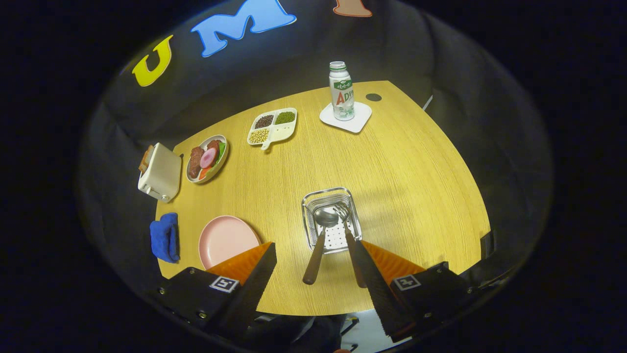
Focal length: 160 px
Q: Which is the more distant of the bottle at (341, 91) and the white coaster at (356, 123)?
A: The white coaster.
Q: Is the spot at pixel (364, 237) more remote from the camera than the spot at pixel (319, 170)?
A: No.
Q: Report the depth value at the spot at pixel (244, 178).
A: 408 millimetres.
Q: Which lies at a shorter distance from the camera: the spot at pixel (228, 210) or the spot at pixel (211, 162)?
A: The spot at pixel (228, 210).
